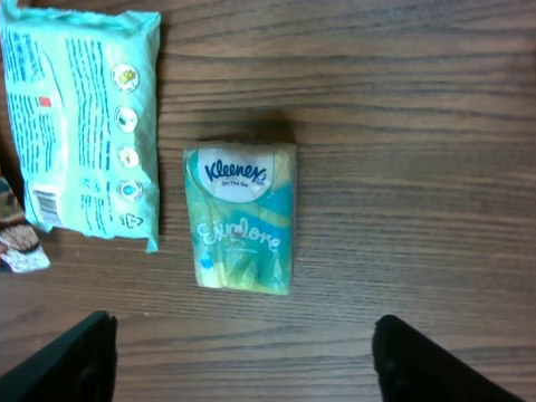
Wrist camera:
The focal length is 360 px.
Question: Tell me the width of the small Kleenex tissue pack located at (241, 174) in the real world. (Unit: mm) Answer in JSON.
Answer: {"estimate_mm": 51}

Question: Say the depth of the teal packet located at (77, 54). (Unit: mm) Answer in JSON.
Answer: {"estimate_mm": 161}

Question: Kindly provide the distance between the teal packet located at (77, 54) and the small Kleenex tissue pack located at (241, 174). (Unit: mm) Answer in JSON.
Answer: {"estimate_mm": 91}

